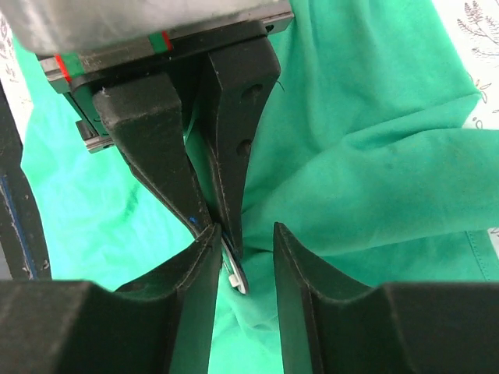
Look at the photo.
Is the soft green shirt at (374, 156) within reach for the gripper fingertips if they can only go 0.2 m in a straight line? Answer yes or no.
Yes

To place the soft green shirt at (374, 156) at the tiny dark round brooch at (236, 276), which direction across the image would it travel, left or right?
left

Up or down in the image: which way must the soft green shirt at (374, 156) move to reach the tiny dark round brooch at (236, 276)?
down

